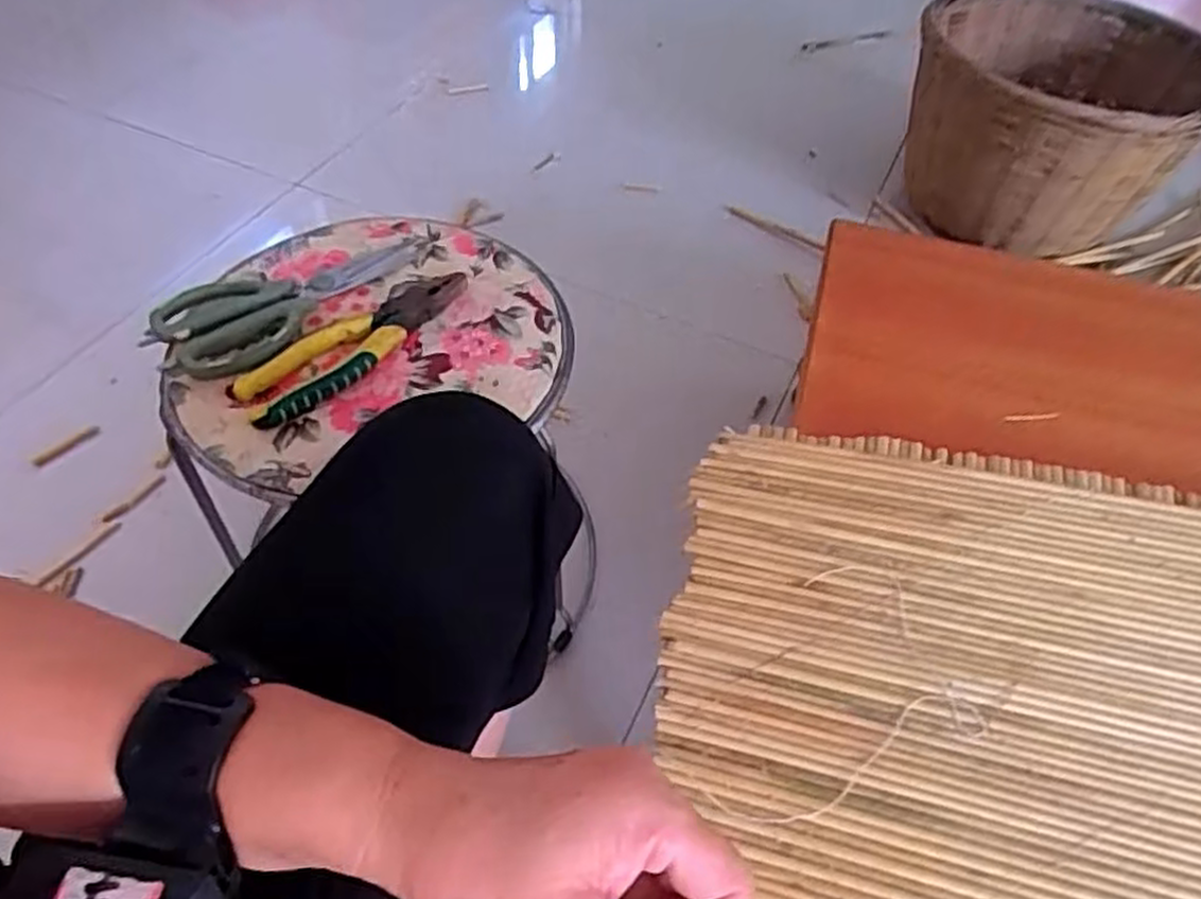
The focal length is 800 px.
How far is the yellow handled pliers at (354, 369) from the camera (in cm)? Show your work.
Edges: (250, 421), (467, 279)
Real size across the view ~ 18.8 cm
Size in pixels = sqrt((467 - 250)**2 + (421 - 279)**2) = 259 px
Depth = focal length * real size / size in pixels = 800 * 18.8 / 259 = 58.1 cm
